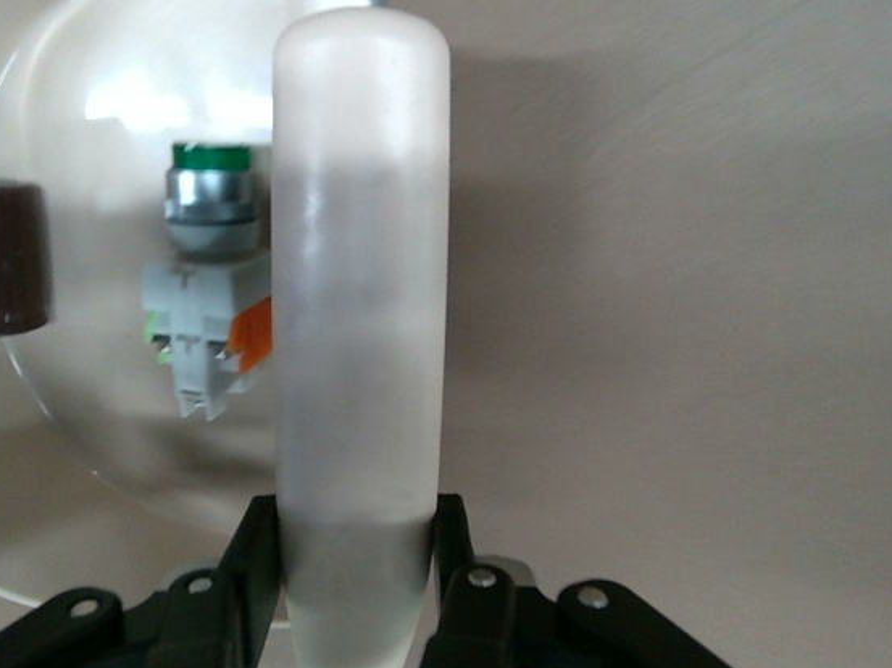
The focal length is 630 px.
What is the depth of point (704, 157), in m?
0.167
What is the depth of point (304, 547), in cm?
13.2
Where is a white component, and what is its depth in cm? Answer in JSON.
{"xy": [363, 75], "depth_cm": 11.4}
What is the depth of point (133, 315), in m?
0.225
